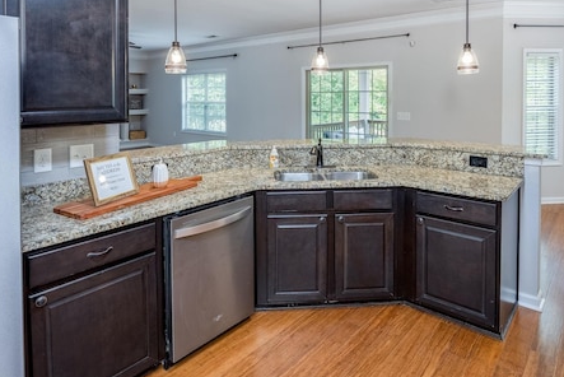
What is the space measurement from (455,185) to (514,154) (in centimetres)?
57

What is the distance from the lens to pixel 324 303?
3.00 metres

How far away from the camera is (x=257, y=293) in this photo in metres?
2.94

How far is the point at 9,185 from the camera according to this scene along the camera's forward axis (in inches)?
61.9

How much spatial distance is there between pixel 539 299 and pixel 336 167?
5.31ft

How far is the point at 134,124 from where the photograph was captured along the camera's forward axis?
11.0 meters

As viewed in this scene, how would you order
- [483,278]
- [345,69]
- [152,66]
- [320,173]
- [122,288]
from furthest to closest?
[152,66]
[345,69]
[320,173]
[483,278]
[122,288]

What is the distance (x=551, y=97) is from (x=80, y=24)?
5.68m

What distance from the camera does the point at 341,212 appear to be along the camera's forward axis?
9.48 feet

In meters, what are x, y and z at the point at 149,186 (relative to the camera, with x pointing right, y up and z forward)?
(-0.76, 0.02, 2.62)

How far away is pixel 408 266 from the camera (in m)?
2.98

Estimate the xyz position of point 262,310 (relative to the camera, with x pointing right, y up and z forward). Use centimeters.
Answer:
(-12, -78, 297)

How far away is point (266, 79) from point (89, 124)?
6.06 metres

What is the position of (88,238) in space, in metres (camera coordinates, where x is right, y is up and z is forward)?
(-0.81, -0.21, 1.92)

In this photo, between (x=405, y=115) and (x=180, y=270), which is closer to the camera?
(x=180, y=270)

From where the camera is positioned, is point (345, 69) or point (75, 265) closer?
point (75, 265)

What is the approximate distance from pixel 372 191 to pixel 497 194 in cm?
73

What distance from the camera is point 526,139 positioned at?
569cm

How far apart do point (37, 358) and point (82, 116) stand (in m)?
1.04

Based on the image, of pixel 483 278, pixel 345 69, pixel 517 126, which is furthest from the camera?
pixel 345 69

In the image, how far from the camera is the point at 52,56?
1982 mm

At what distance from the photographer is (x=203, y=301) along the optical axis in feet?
8.14

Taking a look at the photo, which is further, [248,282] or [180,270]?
[248,282]
